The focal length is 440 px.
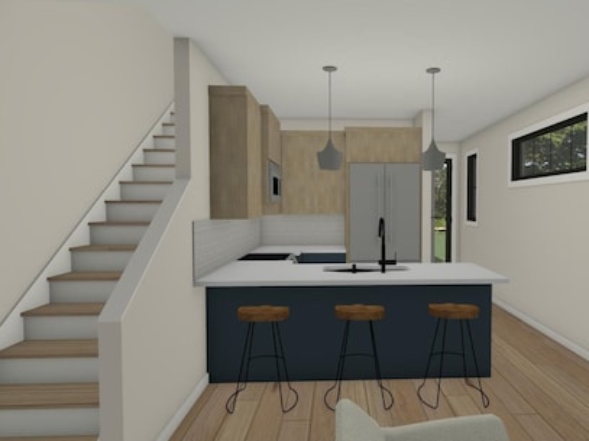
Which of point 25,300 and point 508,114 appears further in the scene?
point 508,114

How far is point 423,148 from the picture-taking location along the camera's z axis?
5852 millimetres

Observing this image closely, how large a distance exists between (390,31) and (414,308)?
2.35 m

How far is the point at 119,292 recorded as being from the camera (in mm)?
2545

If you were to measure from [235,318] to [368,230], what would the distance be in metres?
2.65

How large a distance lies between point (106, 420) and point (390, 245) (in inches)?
166

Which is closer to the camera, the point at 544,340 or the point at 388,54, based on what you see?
the point at 388,54

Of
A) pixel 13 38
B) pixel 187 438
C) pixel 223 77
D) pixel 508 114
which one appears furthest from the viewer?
pixel 508 114

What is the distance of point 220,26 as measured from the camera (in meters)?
3.40

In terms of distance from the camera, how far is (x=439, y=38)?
3366 millimetres

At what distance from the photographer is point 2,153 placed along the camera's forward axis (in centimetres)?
337

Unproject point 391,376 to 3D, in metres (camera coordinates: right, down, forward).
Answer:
(0.88, 1.41, 3.86)

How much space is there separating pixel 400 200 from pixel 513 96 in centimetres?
193

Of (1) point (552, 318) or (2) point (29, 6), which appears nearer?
(2) point (29, 6)

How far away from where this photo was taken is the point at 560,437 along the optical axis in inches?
108

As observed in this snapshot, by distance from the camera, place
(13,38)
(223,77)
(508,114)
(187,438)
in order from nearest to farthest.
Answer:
(187,438) → (13,38) → (223,77) → (508,114)

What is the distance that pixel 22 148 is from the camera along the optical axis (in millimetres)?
3596

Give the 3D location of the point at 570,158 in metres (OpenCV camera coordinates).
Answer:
(3.17, -0.72, 4.62)

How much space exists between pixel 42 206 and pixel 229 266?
1.59 metres

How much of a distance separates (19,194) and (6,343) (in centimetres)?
106

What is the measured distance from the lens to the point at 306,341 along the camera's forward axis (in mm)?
3935

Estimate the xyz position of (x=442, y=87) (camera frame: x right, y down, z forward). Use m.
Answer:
(1.68, -1.51, 4.78)

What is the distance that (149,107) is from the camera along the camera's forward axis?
230 inches
